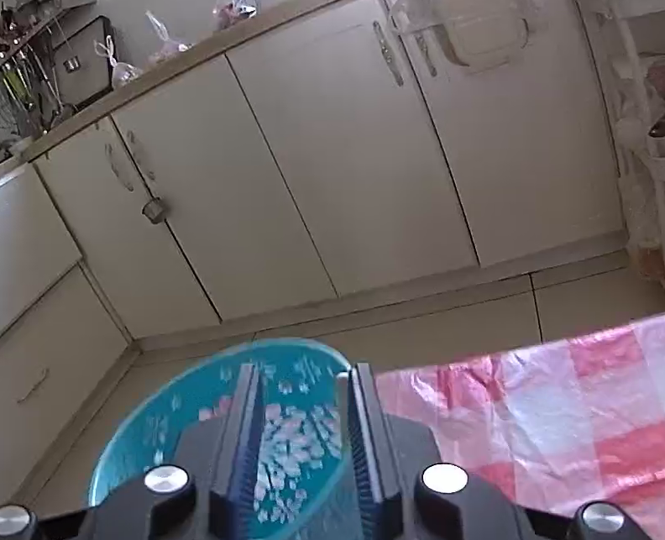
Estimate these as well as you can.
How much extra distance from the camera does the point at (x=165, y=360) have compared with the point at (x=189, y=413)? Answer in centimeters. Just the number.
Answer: 128.4
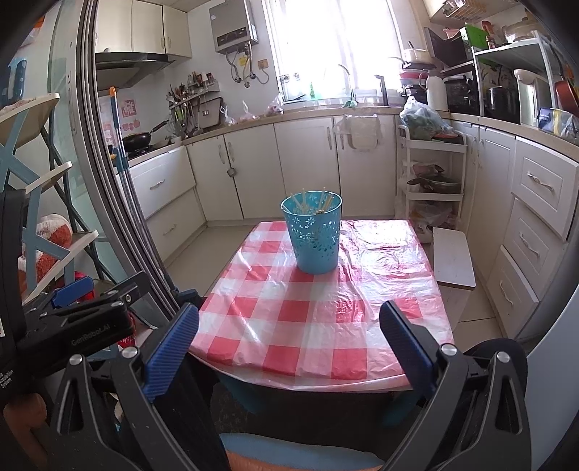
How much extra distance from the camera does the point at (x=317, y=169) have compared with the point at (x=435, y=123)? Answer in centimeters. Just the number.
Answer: 55.6
